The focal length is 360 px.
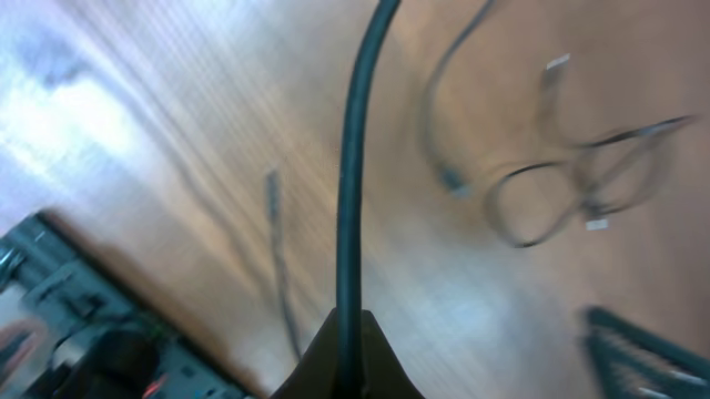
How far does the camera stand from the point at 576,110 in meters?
0.385

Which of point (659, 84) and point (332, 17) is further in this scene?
point (659, 84)

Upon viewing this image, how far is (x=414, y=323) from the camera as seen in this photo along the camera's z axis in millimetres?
421

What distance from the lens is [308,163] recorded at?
0.355 meters

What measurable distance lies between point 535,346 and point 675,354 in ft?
0.847

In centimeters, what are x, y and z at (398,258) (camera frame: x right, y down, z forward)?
(4.7, 6.4, 39.6)

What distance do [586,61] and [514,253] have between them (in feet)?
0.721

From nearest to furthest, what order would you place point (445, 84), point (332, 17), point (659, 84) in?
point (332, 17), point (445, 84), point (659, 84)

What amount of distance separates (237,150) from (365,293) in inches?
8.02

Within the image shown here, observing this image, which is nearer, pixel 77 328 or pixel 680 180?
pixel 77 328

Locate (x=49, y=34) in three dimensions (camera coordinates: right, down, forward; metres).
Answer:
(-0.253, -0.137, 0.295)

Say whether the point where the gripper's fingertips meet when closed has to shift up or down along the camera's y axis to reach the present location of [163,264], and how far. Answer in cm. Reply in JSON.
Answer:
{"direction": "down", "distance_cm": 3.0}

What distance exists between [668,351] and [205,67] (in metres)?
0.404

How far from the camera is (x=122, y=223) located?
0.342 metres

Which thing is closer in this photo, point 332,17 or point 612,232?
point 332,17

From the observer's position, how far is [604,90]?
0.384 metres

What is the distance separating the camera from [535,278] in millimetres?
432

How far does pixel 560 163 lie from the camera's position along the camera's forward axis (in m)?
0.398

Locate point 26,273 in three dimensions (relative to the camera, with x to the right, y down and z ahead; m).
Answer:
(-0.298, 0.066, 0.322)

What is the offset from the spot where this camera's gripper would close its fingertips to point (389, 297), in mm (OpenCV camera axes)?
(40, 76, 312)

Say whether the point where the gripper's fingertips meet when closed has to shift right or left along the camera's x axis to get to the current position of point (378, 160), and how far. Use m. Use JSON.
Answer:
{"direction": "right", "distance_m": 0.024}

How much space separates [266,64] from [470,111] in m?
0.205

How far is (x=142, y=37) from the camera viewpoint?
305 millimetres

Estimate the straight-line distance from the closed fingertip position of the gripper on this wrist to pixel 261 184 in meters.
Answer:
0.278

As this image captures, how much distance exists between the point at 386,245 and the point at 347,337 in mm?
319

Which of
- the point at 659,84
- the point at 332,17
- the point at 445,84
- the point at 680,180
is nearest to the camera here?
the point at 332,17

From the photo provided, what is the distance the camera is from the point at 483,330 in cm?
44.0
